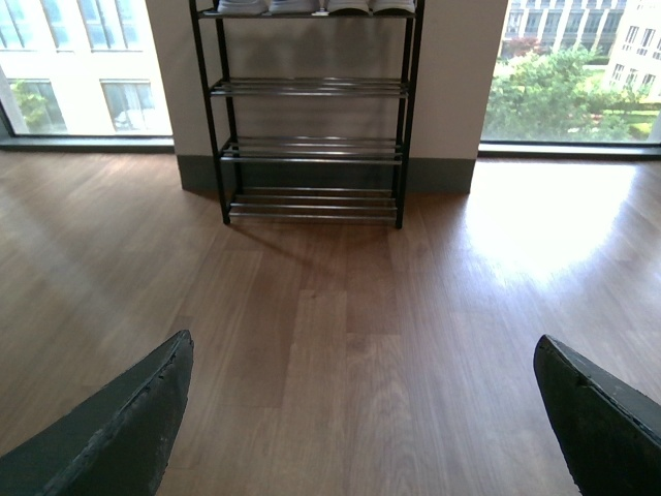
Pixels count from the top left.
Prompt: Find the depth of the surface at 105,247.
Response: Roughly 42.4 inches.

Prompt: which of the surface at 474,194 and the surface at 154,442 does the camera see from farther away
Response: The surface at 474,194 is the more distant one.

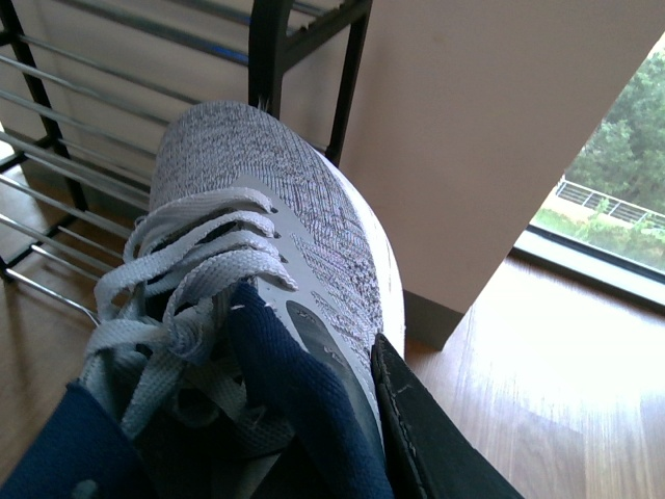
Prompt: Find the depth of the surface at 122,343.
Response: Roughly 3.3 inches.

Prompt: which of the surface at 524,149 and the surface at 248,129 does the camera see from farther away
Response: The surface at 524,149 is the more distant one.

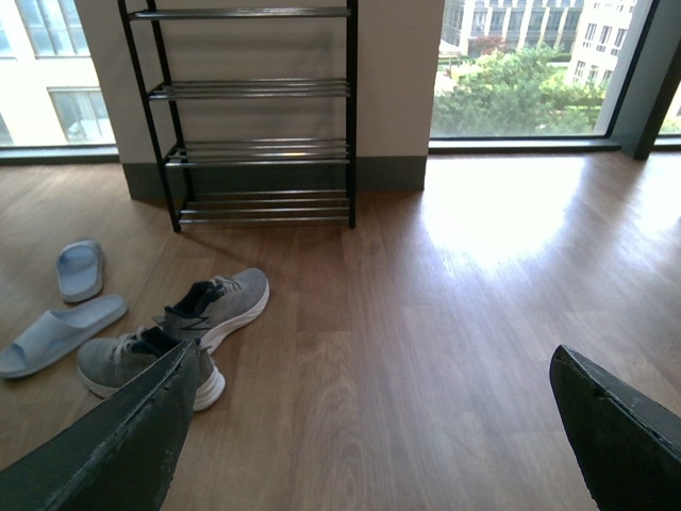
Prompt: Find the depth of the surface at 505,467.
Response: Roughly 23.3 inches.

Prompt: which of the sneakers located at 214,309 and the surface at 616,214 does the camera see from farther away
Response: The surface at 616,214 is the more distant one.

